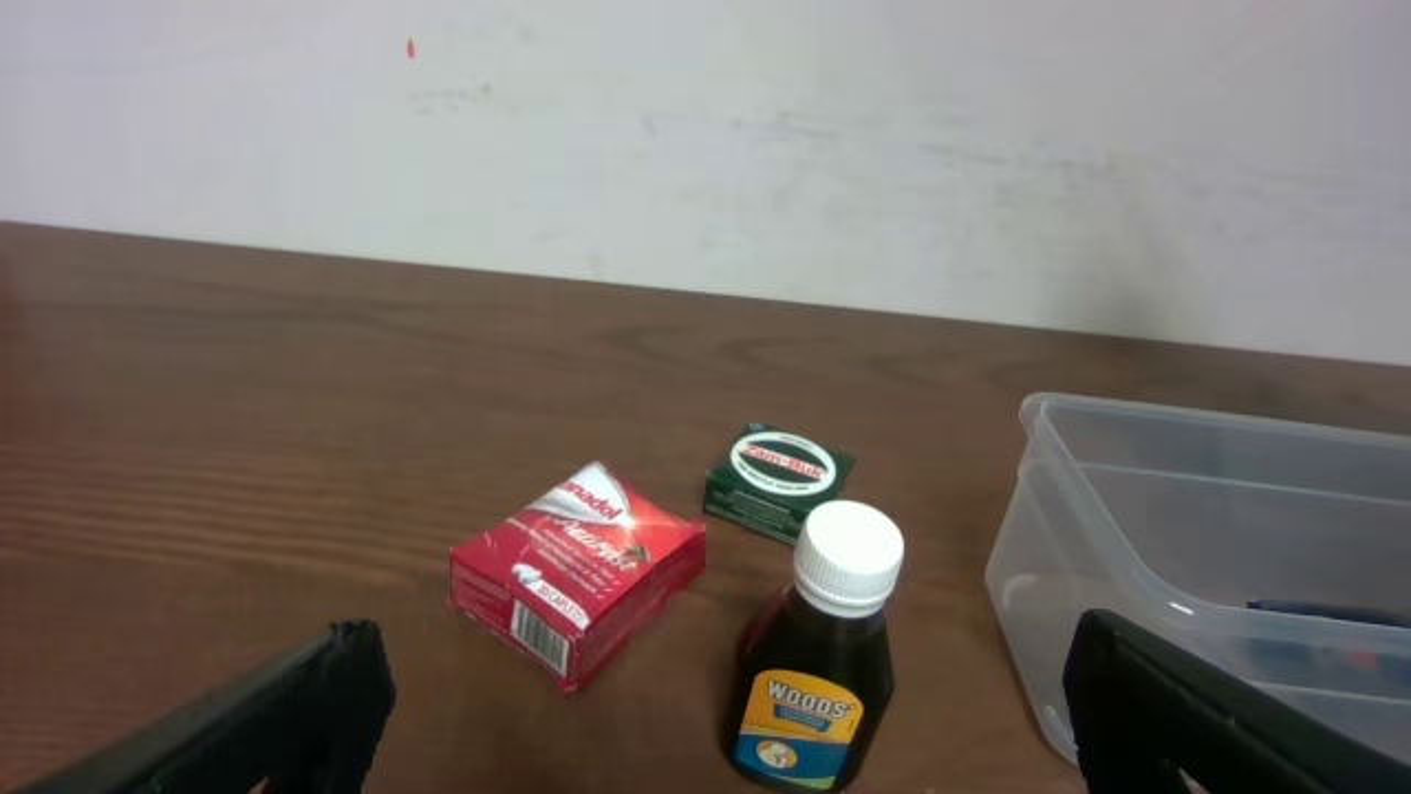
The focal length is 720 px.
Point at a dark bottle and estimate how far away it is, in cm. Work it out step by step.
Location: (810, 693)
Edge pixels: (745, 631), (890, 661)
Size in pixels = √((890 − 745)² + (661 − 631)²) = 148 px
Real size ≈ 4.7 cm
Distance = focal length × real size ÷ size in pixels = 720 × 4.7 ÷ 148 = 22.9 cm
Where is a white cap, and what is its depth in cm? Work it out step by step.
Location: (849, 548)
Edge pixels: (831, 614), (863, 504)
Size in pixels = √((863 − 831)² + (614 − 504)²) = 115 px
Real size ≈ 3.4 cm
Distance = focal length × real size ÷ size in pixels = 720 × 3.4 ÷ 115 = 21.3 cm
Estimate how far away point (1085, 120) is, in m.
0.544
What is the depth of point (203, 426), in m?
0.391
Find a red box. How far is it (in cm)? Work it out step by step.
Location: (565, 576)
Edge pixels: (500, 633), (640, 499)
Size in pixels = √((640 − 500)² + (633 − 499)²) = 194 px
Real size ≈ 8.0 cm
Distance = focal length × real size ÷ size in pixels = 720 × 8.0 ÷ 194 = 29.7 cm
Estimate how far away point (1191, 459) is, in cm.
32.7
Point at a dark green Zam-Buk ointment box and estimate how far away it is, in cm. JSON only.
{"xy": [781, 473], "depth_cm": 37.2}
